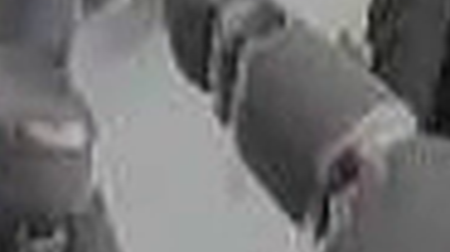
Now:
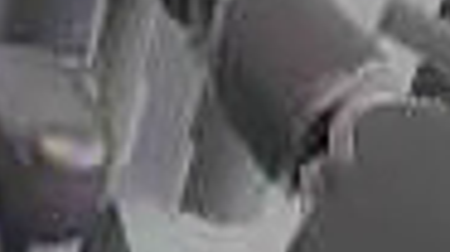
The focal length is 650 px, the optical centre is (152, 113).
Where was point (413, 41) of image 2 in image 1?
out of view
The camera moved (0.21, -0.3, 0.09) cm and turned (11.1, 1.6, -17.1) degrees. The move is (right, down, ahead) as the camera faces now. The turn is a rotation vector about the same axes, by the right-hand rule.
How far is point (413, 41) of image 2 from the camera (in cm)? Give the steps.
In image 1: out of view, so can't triangulate
Depth by eye ≈ 25.1 cm
